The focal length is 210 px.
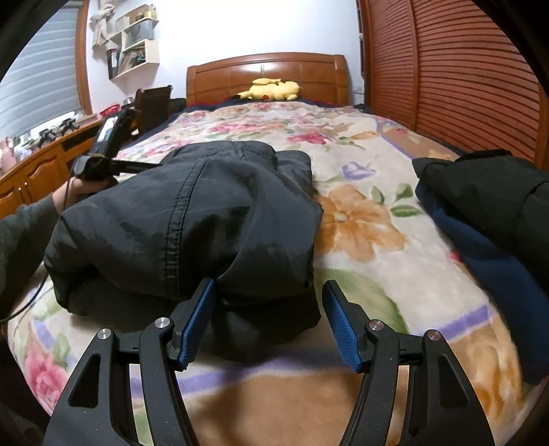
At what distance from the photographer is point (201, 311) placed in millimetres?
85

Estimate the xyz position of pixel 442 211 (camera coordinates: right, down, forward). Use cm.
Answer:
(21.9, -2.0, 19.8)

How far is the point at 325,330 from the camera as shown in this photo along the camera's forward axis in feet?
0.44

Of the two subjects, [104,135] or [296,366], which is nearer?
[296,366]

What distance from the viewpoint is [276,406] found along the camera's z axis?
92 mm

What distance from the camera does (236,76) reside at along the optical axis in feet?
4.97

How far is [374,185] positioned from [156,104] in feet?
5.24

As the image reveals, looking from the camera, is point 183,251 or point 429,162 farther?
point 429,162

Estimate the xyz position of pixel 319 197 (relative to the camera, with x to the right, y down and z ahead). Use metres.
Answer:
(0.075, -0.044, 0.300)

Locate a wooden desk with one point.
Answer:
[31, 172]

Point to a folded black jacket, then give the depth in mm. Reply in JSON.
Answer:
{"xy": [192, 220], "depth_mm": 104}

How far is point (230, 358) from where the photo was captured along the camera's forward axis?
0.12 metres

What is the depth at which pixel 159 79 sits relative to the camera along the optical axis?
159.6 cm

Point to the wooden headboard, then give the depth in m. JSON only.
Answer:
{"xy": [268, 69], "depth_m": 1.461}

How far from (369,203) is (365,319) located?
9.76 inches

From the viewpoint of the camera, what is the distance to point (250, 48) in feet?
4.61

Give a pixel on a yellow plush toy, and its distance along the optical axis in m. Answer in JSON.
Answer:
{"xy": [271, 90], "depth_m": 1.377}

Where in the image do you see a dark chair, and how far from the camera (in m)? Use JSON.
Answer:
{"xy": [153, 106], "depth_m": 1.198}

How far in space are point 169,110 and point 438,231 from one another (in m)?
1.88

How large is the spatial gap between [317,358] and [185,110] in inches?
76.45

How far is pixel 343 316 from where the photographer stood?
8.0 cm

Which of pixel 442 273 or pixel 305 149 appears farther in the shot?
pixel 305 149
